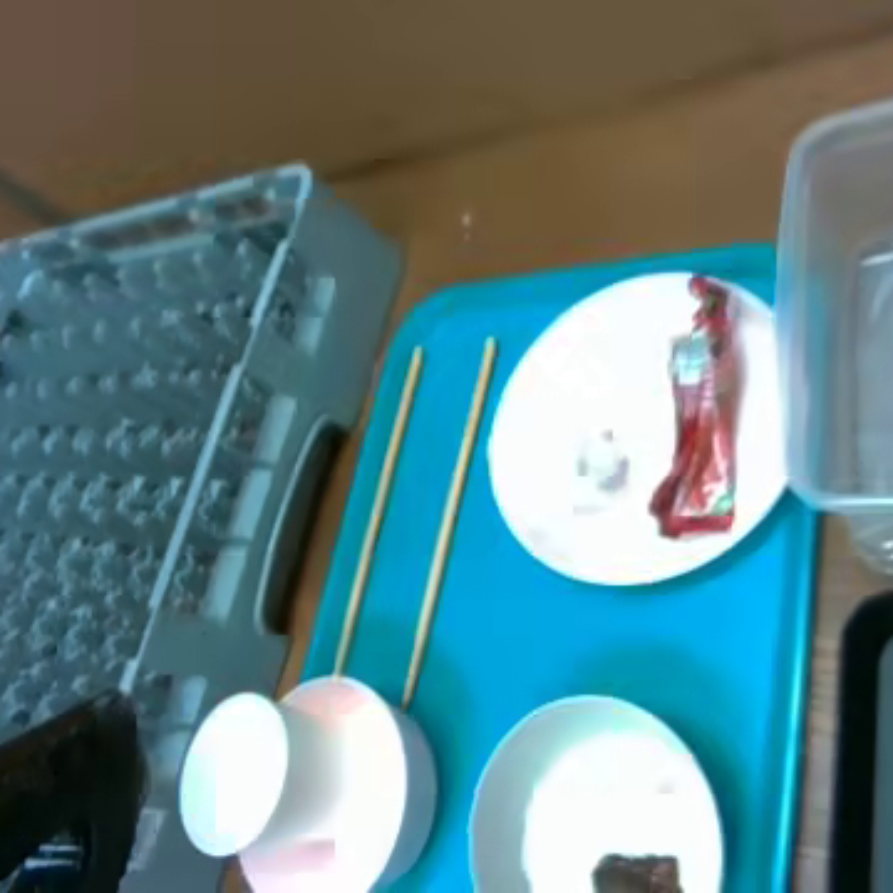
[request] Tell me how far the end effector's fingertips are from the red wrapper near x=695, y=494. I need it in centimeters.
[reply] 33.3 cm
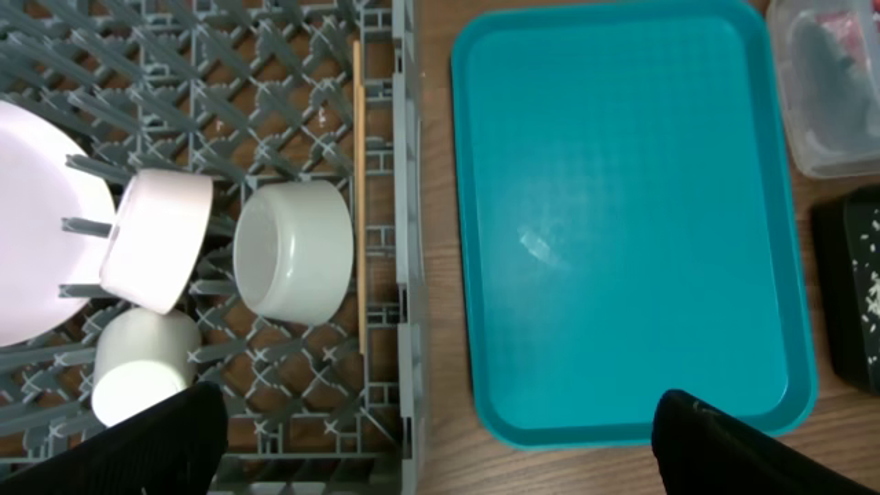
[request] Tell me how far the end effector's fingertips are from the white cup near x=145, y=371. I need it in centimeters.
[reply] 30.0 cm
